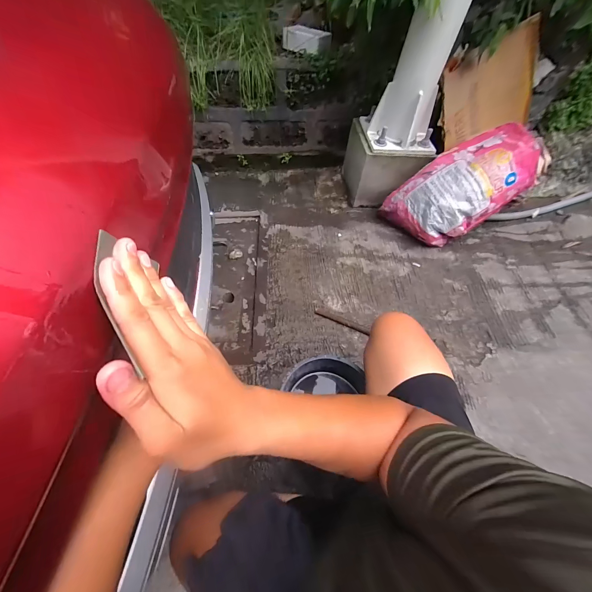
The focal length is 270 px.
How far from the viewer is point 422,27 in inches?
37.65

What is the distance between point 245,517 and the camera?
52.1 centimetres

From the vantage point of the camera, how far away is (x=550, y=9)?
1.152 meters

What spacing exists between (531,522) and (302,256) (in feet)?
3.889

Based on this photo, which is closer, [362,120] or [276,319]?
[276,319]

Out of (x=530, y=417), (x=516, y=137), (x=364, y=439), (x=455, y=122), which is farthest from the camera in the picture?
(x=455, y=122)

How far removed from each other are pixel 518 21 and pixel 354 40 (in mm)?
672

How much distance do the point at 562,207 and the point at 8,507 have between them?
2.084m

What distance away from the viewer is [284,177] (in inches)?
64.83

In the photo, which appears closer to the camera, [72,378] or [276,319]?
[72,378]

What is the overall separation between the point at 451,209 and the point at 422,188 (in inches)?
6.19

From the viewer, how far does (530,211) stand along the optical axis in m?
1.428

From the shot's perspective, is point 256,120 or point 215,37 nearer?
point 215,37

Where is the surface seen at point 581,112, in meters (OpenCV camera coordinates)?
(1.561, -1.003, 1.492)

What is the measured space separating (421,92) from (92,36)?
3.678ft

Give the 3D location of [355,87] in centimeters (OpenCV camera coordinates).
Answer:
(29.4, -103.6, 135.3)

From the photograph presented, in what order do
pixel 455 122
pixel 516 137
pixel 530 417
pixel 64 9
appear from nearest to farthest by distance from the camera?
pixel 64 9 < pixel 530 417 < pixel 516 137 < pixel 455 122

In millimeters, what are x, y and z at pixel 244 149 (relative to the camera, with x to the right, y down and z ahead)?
(-294, -830, 1548)

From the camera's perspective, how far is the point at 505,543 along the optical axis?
0.154m

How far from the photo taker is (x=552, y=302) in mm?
1140

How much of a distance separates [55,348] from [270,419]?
0.159 m

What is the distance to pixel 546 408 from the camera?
0.931m

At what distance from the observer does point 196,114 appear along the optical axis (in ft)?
4.353
